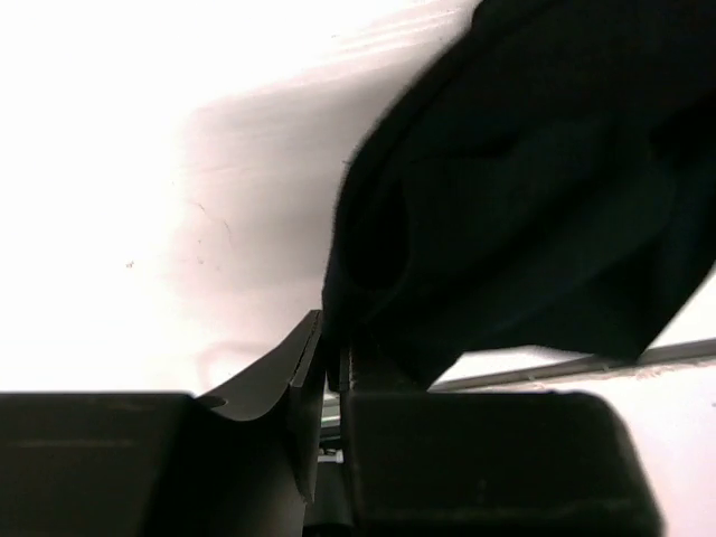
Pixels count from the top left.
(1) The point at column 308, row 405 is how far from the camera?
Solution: around 109 mm
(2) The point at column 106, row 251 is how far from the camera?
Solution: around 230 mm
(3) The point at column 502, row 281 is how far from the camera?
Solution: around 220 mm
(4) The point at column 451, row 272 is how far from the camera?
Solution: around 217 mm
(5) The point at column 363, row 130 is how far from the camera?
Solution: around 197 mm
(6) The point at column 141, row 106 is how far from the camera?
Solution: around 188 mm
